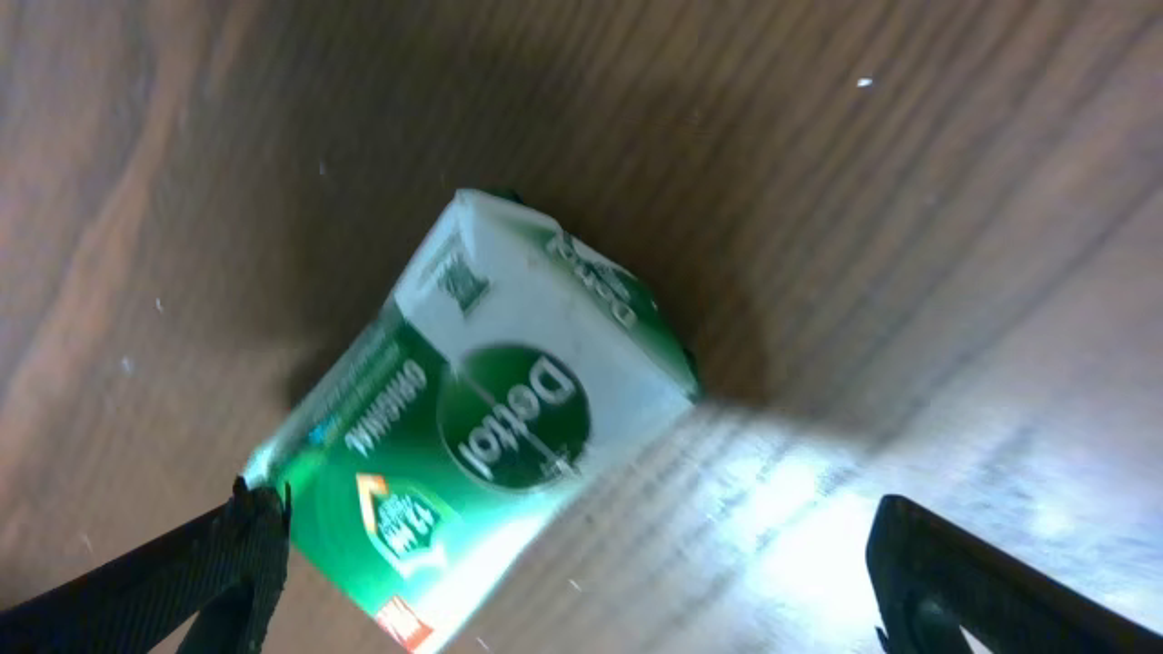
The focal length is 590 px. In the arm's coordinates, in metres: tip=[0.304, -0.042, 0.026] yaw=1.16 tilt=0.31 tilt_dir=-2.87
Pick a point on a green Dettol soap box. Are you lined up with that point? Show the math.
Green Dettol soap box: at (515, 375)
Where the gripper would land: (588, 505)
Error right in the image: about -0.013 m
Error up in the image: about 0.025 m
Image right, in the arm's axes = (cos(yaw), sin(yaw)) = (cos(1.16), sin(1.16)) = (0.399, 0.917)
Image up, in the arm's axes = (-sin(yaw), cos(yaw)) = (-0.917, 0.399)
Move = error right * image right + error up * image up = -0.013 * (0.399, 0.917) + 0.025 * (-0.917, 0.399) = (-0.028, -0.002) m
Goal = tip + move = (0.304, -0.042) + (-0.028, -0.002) = (0.276, -0.044) m
Distance to move = sqrt((-0.028)^2 + (-0.002)^2) = 0.028 m
Lined up (within 0.02 m)? 0.028 >= 0.02, so no
